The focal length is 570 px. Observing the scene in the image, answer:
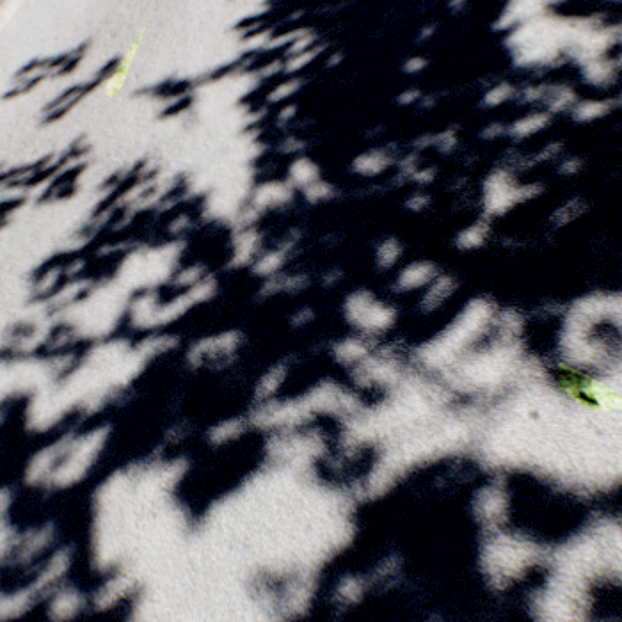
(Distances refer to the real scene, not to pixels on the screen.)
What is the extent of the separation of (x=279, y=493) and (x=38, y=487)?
145 centimetres

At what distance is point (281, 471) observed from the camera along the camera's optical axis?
299cm

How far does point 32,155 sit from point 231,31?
2077mm

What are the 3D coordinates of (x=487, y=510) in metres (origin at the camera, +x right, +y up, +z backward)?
(0.78, -0.89, -2.74)

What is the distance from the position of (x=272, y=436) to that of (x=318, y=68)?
2866mm

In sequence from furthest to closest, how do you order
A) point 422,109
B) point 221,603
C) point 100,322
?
point 422,109, point 100,322, point 221,603

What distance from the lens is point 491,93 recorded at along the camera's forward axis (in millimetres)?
3861

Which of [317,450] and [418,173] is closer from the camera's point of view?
[317,450]

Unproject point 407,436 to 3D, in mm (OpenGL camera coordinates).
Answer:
(463, -617, -2953)

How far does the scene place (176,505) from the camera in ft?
9.88

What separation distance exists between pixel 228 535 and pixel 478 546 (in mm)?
1174

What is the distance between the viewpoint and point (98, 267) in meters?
3.91

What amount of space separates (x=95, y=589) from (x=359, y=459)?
1510 mm

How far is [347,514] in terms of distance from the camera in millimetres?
2839

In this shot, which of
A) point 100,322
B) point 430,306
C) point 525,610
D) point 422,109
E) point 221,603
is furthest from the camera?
point 422,109

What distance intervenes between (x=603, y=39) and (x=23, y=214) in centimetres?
437

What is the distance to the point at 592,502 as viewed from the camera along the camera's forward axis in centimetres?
268

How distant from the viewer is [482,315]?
3.17m

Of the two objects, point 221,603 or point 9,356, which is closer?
point 221,603

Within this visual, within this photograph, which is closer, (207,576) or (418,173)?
(207,576)

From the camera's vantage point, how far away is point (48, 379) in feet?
11.6

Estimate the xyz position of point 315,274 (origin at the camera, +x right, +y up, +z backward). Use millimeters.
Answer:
(9, 229, -3501)

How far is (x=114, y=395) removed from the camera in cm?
340
